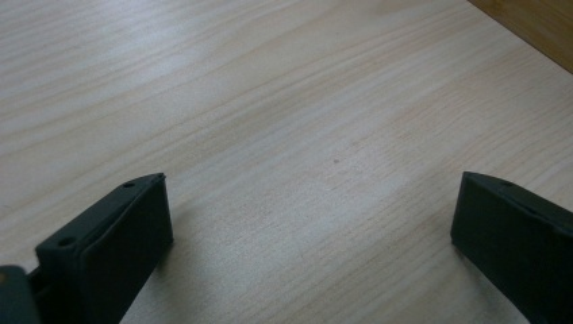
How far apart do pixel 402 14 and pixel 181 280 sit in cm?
16.1

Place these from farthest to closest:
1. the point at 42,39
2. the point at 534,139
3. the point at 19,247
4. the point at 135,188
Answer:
the point at 42,39 > the point at 534,139 > the point at 19,247 > the point at 135,188

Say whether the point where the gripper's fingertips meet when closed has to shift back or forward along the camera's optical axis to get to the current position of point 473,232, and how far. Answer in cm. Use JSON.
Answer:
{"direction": "back", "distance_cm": 3.4}

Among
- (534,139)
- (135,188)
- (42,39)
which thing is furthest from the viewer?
(42,39)

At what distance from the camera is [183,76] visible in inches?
5.20

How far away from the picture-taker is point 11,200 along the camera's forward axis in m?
0.105

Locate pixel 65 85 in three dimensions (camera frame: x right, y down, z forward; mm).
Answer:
(-98, -34, 129)

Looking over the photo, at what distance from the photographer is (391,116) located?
12.4cm

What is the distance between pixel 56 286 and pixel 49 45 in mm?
137

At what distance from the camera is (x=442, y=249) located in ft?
0.328

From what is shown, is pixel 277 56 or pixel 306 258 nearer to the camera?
pixel 306 258

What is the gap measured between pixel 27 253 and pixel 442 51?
18.8 centimetres

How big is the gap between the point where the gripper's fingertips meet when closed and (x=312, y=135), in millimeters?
19

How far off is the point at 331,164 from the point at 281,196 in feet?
0.077

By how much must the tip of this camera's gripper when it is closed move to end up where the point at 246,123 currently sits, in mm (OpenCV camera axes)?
(-26, -23, 8)

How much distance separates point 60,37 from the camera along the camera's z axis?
14.2cm

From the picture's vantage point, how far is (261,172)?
0.366ft

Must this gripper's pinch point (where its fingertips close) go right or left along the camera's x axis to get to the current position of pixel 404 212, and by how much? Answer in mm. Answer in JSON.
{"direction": "right", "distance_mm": 33}

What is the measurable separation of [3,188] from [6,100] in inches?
1.69

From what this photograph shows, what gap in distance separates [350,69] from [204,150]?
0.247ft

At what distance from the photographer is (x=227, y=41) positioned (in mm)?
142

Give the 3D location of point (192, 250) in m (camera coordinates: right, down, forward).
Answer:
(-0.032, 0.030, 0.098)

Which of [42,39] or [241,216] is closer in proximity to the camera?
[241,216]

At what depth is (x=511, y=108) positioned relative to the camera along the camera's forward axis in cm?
12.7

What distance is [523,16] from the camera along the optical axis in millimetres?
144

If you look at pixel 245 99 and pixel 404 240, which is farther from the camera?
pixel 245 99

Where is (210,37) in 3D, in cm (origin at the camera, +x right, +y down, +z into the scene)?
(-3.8, -6.1, 14.3)
